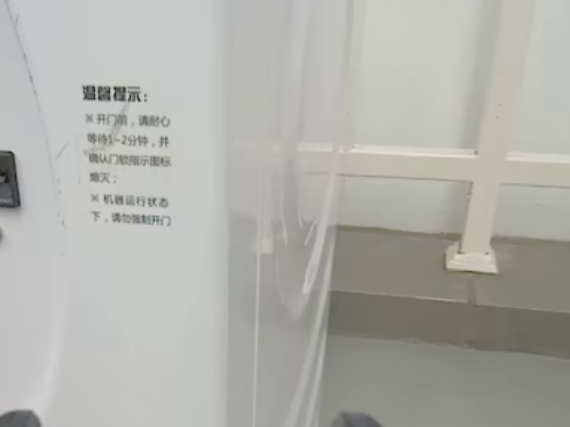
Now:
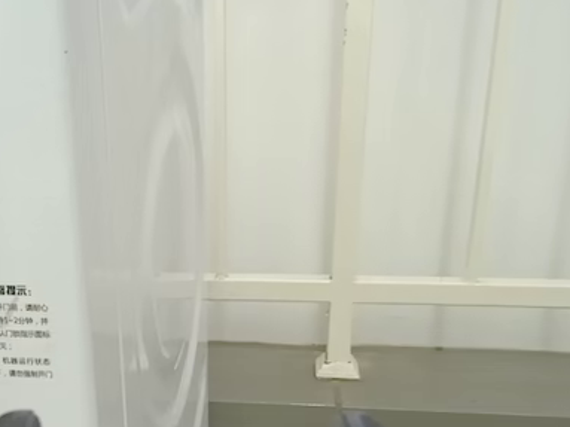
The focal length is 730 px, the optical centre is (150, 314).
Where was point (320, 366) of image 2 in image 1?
[452, 257]
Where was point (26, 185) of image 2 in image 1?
out of view
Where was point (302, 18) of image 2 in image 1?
out of view
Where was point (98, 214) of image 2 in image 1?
out of view
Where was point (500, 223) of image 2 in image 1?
out of view
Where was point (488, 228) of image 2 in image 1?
out of view
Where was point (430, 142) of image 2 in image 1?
out of view
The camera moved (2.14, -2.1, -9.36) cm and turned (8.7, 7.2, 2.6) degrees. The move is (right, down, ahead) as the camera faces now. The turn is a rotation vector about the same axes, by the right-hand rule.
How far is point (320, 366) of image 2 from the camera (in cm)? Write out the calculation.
Match in image 1: (452, 257)
Lens distortion: small
Corrected for the turn = (452, 257) rotated by (-8.7, -7.2, -2.6) degrees = (349, 357)
Disparity in x = 349 − 320 = 29 px
Pixels from centre = 349 − 150 = 199 px
Depth = (focal length × move right − pixels from centre × move ahead) ÷ disparity = (730 × 2.14 − 199 × (-9.36)) ÷ 29 = (1562.2 − (-1862.64)) ÷ 29 = 3424.84 ÷ 29 = 118.1 cm
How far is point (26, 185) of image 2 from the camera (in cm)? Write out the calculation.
Match in image 1: out of view, so can't triangulate
Estimated depth ≈ 30.6 cm
